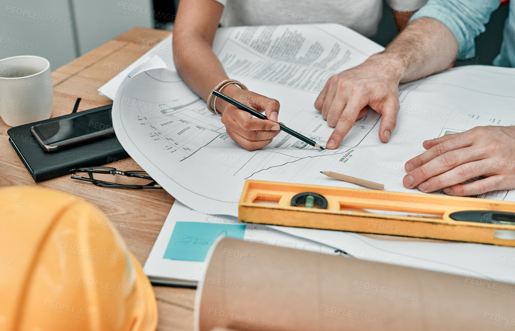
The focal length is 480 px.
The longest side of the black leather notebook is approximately seventeen centimetres.
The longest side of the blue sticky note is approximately ten centimetres.
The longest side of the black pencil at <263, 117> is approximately twenty centimetres.
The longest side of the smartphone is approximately thirteen centimetres.
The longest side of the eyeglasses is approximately thirteen centimetres.
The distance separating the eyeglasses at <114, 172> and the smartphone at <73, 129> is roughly thirteen centimetres.
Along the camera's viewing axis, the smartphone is seventy-six centimetres out.
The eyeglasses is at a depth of seventy centimetres.
